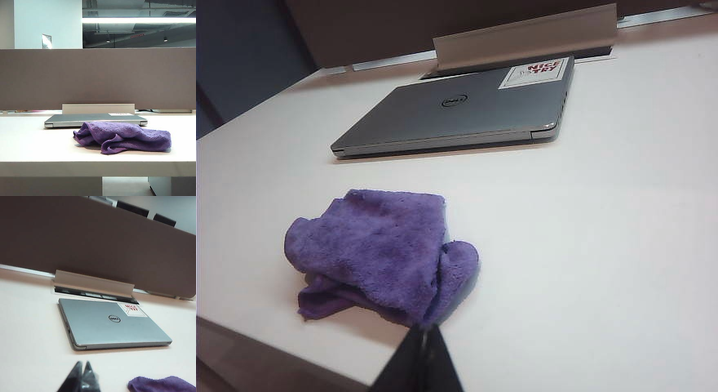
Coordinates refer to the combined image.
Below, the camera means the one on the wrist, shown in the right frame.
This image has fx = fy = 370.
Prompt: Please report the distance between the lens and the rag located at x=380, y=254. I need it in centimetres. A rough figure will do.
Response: It's roughly 28 centimetres from the lens.

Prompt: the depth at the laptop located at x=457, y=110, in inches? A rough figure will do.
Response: Approximately 21 inches.

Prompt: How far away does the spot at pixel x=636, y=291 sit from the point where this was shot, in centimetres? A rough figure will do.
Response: Estimated at 24 centimetres.

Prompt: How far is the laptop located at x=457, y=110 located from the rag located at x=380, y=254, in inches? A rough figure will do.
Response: Close to 12 inches.

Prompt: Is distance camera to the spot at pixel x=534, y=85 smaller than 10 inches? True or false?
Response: False.

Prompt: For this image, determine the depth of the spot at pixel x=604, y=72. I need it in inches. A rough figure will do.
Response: About 21 inches from the camera.

